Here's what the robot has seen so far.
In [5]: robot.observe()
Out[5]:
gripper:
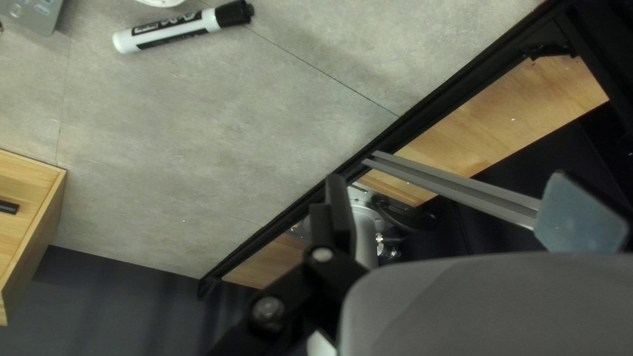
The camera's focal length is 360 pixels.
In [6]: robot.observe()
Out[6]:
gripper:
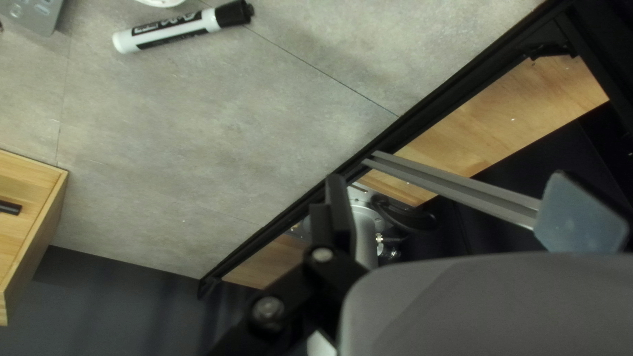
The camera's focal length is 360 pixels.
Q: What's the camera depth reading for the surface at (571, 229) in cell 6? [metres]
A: About 0.133 m from the camera.
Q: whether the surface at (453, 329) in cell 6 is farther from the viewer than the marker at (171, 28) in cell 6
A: no
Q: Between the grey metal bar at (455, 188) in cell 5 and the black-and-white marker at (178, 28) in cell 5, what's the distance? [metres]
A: That's roughly 0.267 m.
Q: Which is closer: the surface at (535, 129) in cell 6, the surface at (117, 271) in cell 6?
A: The surface at (535, 129) in cell 6 is closer to the camera.
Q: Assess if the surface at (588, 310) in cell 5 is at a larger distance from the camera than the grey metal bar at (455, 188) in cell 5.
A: no
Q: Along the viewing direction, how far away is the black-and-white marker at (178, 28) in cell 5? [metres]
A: Roughly 0.276 m from the viewpoint.
